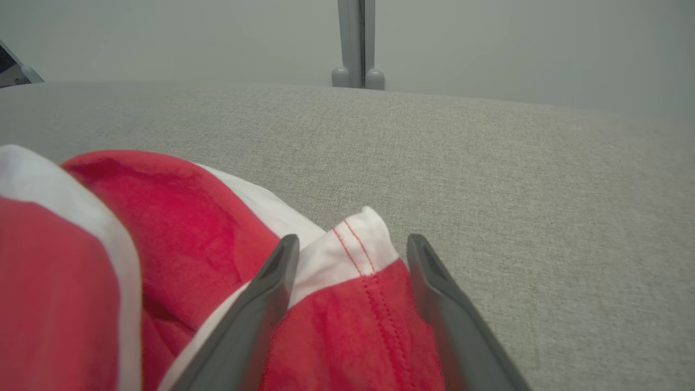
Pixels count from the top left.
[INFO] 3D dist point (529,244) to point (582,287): 3.0 centimetres
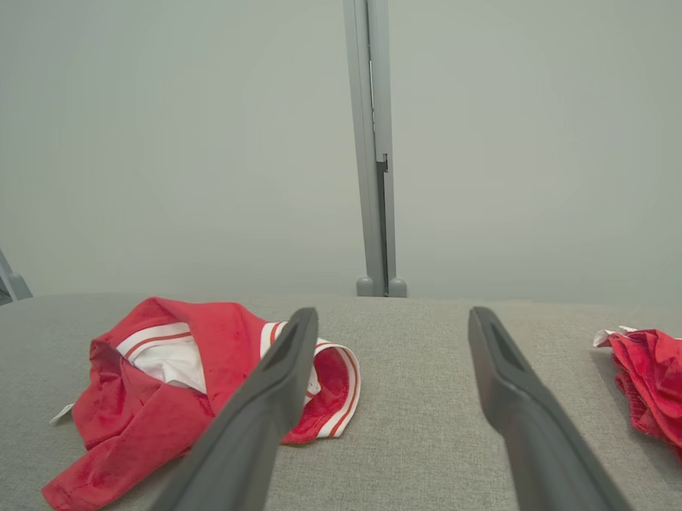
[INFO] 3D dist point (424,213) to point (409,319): 35.8 centimetres
